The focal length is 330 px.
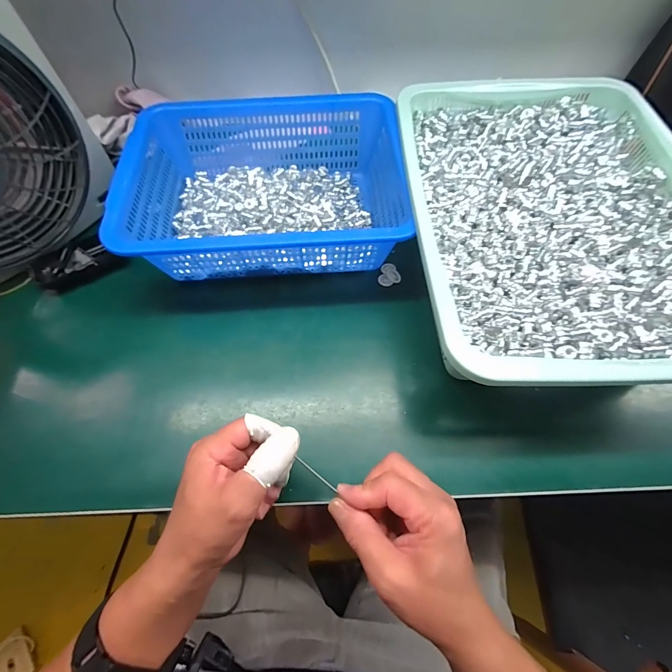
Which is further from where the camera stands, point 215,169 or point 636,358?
point 215,169

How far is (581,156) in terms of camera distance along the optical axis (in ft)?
1.419

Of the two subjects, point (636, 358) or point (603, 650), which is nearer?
point (636, 358)

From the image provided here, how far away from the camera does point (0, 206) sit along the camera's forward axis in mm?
405

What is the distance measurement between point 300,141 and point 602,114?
1.393 feet

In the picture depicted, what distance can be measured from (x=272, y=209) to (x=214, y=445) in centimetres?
32.2

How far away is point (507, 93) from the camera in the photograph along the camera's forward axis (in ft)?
1.588

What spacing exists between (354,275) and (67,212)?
16.25 inches

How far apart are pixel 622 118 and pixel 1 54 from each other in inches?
28.62

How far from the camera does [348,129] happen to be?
1.646ft

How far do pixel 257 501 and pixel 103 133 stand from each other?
604 mm

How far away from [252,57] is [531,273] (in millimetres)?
582

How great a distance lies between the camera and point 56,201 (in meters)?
0.453

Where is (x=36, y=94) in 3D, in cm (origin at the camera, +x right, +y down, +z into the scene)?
(-33.0, -26.6, 36.8)

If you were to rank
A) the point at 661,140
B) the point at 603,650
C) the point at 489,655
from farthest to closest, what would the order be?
the point at 603,650 → the point at 661,140 → the point at 489,655

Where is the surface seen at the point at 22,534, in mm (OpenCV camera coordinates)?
(-1114, 703, 1188)

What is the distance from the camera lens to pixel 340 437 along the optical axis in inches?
14.01

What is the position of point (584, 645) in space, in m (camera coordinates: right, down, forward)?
(0.419, 0.522, 0.564)

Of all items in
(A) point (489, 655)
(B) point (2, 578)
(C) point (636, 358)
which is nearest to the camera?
(A) point (489, 655)

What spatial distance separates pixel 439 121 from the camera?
18.23 inches

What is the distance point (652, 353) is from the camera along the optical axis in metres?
0.285

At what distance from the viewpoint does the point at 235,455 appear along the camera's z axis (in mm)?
264
